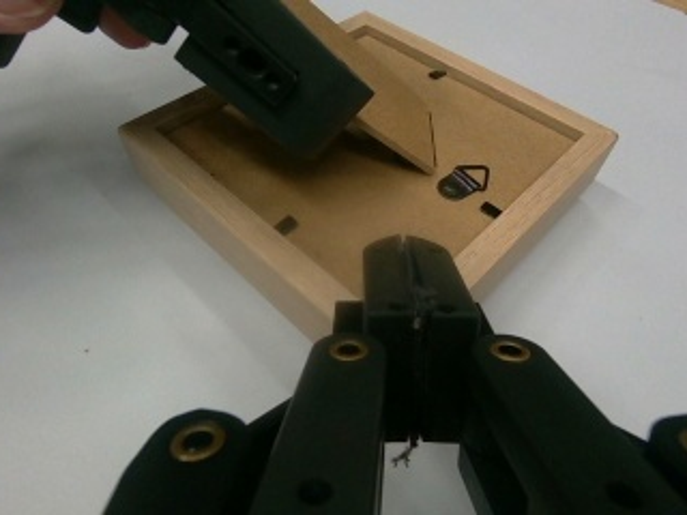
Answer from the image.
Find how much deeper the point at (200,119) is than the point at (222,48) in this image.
Something like 65 mm.
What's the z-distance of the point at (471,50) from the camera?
Somewhere near 246 mm.
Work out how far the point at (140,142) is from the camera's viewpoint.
147 mm from the camera.
